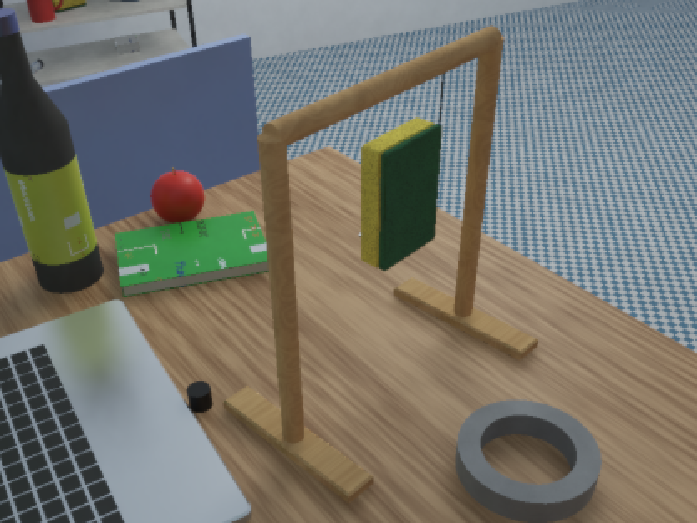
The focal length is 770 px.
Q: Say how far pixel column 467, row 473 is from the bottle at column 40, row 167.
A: 51.6 cm
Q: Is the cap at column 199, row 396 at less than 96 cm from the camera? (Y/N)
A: Y
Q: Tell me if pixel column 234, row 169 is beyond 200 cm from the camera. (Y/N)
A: N
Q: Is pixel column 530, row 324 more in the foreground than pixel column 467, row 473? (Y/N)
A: N
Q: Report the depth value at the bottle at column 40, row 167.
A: 77.9 cm
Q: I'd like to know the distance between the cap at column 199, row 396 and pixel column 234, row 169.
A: 73.2 cm
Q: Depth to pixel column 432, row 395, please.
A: 72.3 cm
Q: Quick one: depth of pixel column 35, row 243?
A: 82.8 cm
